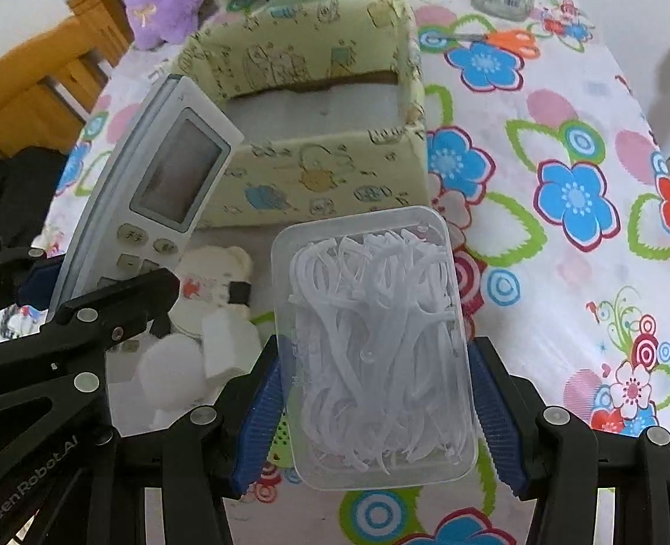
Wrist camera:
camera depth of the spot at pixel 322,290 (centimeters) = 12
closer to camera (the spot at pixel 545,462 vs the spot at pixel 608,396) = spot at pixel 545,462
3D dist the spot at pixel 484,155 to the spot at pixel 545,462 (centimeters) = 26
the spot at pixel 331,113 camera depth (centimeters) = 30
